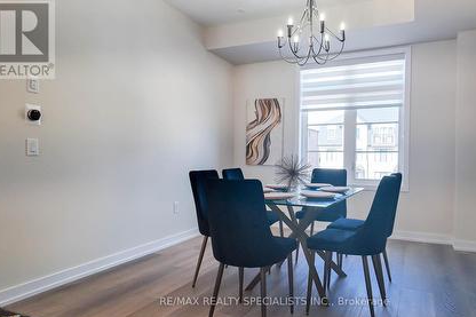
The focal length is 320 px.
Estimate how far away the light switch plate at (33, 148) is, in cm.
236.1
